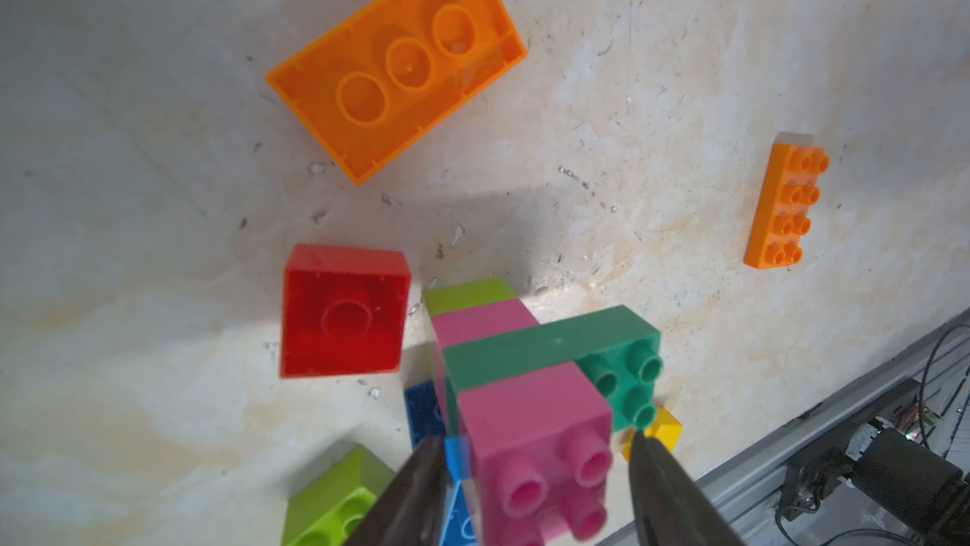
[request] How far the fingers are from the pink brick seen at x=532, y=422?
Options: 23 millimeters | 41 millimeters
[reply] 23 millimeters
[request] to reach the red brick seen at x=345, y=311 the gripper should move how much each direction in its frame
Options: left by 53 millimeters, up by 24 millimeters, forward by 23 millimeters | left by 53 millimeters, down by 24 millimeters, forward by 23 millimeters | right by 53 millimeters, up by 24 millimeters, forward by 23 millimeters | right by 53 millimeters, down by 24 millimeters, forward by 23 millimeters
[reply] left by 53 millimeters, up by 24 millimeters, forward by 23 millimeters
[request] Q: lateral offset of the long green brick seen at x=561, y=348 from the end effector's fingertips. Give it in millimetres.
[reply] right by 8 millimeters
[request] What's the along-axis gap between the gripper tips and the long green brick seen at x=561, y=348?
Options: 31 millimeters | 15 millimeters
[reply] 15 millimeters
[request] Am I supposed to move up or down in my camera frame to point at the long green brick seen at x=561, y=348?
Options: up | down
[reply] up
